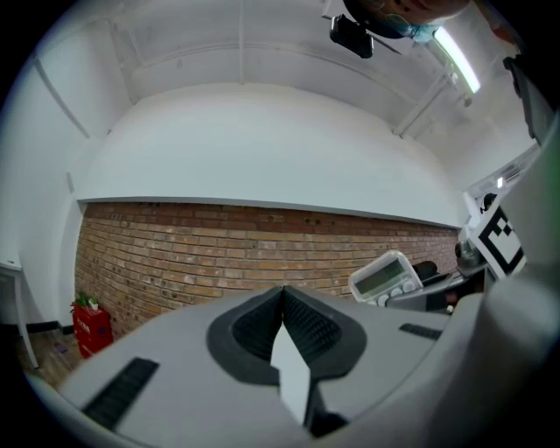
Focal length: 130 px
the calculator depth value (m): 0.149
